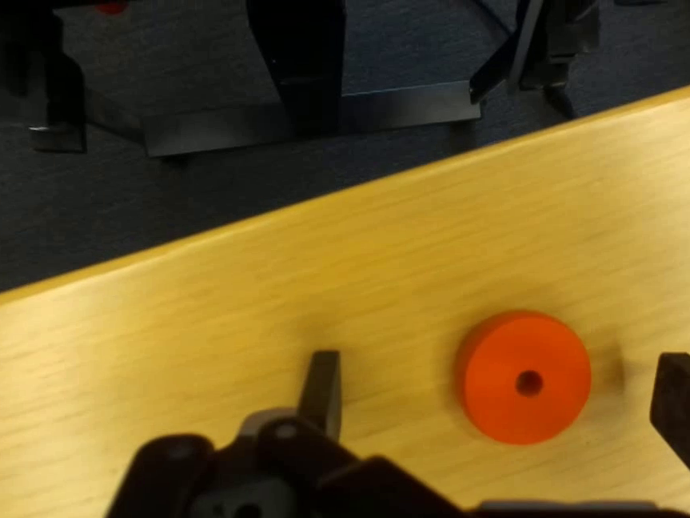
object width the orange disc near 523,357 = 4 cm
